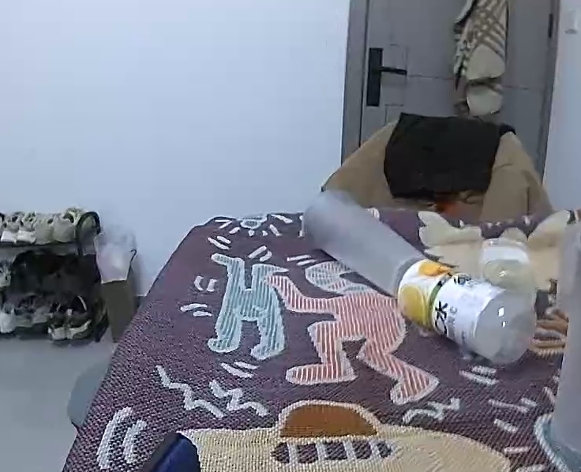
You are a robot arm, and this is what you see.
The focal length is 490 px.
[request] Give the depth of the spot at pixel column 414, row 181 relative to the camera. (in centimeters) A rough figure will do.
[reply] 122 centimeters.
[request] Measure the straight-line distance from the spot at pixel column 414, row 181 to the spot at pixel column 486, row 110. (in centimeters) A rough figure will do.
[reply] 77 centimeters.
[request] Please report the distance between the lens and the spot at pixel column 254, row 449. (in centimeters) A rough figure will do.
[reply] 30 centimeters.
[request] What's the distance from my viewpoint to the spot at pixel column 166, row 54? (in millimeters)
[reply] 1809 millimeters.
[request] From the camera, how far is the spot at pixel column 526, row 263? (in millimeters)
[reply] 466 millimeters.
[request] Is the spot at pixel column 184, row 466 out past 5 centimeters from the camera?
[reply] Yes.
